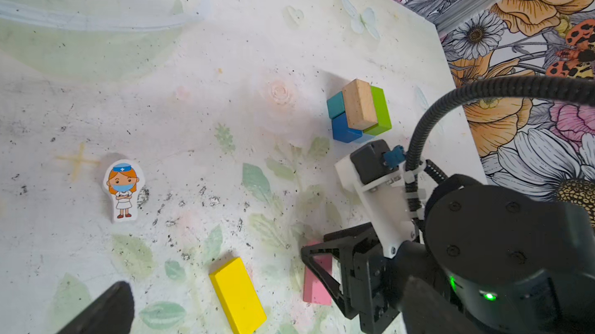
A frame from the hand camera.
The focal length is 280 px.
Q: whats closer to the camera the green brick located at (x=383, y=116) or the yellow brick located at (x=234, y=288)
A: the yellow brick
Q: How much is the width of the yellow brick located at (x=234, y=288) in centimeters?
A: about 3.2 centimeters
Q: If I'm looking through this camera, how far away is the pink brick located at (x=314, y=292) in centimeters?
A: about 29.9 centimeters
